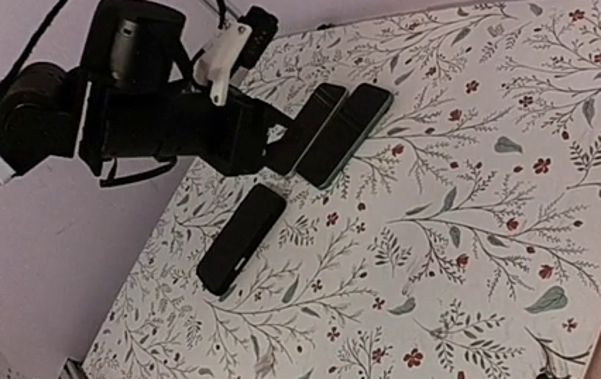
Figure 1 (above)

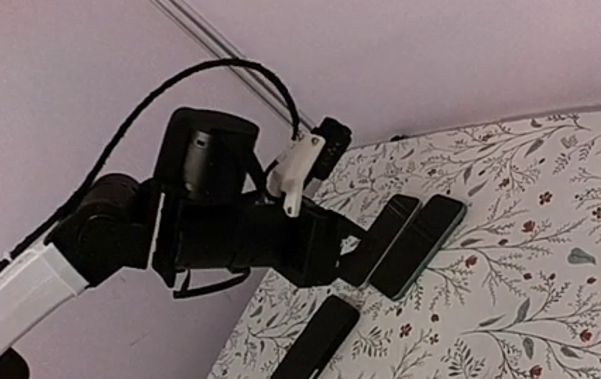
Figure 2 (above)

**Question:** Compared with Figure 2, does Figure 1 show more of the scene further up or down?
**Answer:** down

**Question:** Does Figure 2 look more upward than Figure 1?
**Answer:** yes

